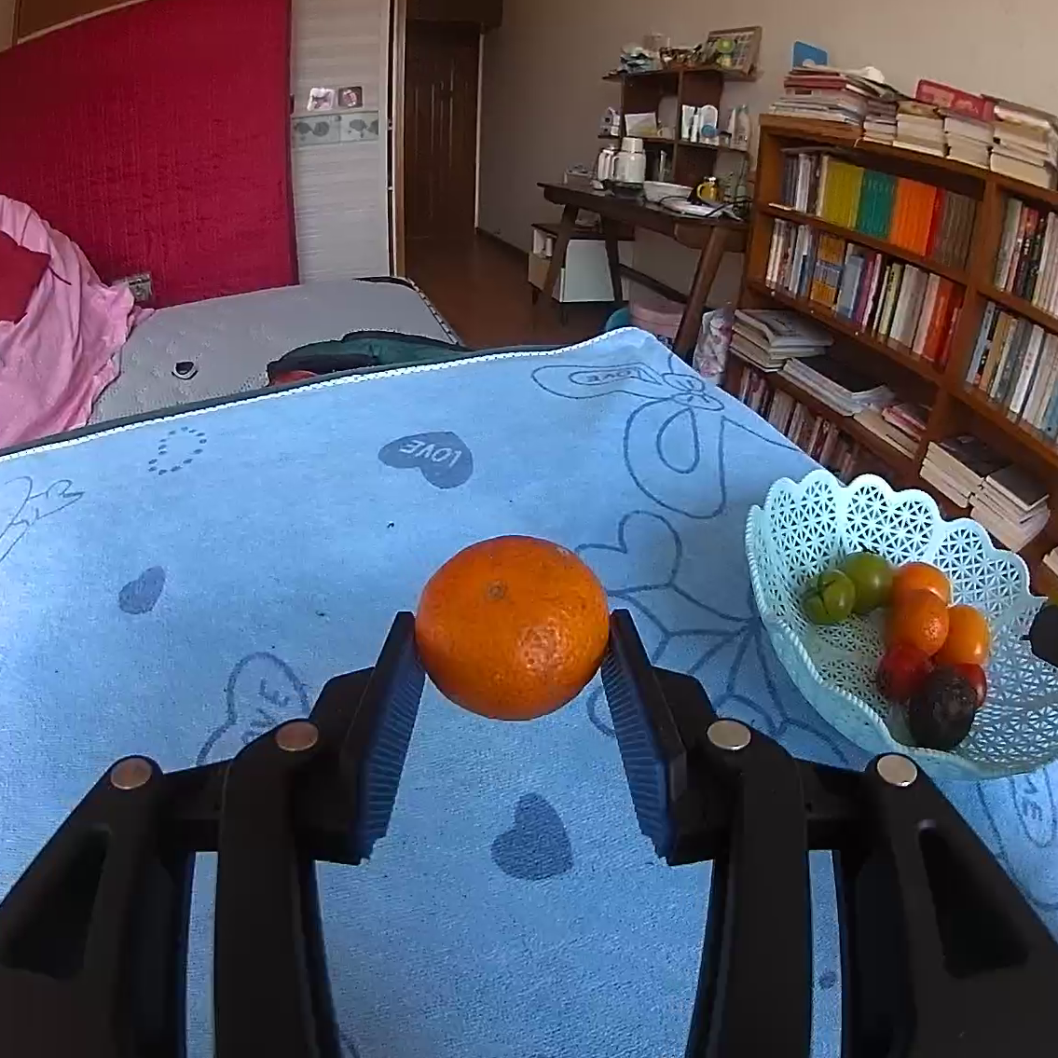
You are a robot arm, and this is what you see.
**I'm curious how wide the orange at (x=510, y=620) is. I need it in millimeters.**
My estimate is 37 millimeters.

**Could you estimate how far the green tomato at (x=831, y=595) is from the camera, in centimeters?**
I'd estimate 26.0 centimeters.

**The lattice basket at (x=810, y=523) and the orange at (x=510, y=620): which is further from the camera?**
The lattice basket, it's more distant.

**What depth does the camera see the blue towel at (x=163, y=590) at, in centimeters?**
28.0 centimeters or so.

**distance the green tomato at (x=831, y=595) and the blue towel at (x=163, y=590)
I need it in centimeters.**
Straight line: 36.4 centimeters.

